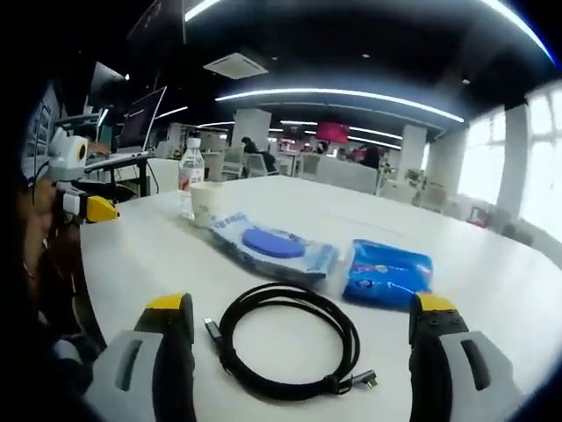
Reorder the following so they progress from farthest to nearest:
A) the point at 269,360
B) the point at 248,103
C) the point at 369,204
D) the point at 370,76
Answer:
the point at 248,103 → the point at 370,76 → the point at 369,204 → the point at 269,360

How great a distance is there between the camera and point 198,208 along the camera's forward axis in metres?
0.322

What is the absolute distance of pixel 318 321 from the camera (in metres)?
0.181

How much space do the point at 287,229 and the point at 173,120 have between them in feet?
18.932

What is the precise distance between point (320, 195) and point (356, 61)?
3.014 m

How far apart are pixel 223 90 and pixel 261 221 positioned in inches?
190.06

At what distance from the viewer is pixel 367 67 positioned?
231.6cm

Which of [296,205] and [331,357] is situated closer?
[331,357]

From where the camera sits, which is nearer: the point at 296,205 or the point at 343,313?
the point at 343,313

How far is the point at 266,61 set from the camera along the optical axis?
8.355ft

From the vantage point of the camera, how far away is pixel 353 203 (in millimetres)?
749

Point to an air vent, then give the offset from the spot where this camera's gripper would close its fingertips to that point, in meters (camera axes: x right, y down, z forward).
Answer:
[235,64], offset (-1.149, -2.757, 2.264)

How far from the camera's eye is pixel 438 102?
8.160ft

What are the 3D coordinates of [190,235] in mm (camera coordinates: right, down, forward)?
(-206, 38, 312)

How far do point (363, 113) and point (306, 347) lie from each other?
5.432 meters

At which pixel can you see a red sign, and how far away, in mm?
(333, 131), 3225 mm

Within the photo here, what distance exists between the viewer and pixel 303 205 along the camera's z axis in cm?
61.2

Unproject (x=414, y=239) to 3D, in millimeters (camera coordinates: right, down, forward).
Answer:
(327, 69, 453)

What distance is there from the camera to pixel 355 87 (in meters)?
3.117
